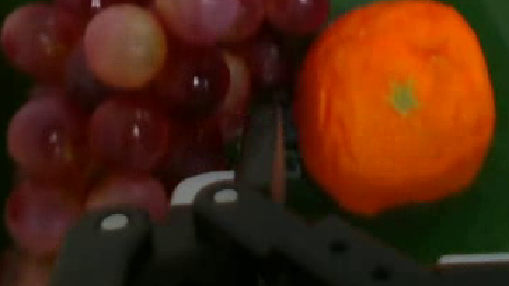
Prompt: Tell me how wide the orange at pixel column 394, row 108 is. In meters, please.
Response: 0.057 meters, roughly.

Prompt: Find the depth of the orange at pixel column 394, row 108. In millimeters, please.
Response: That's 230 millimeters.

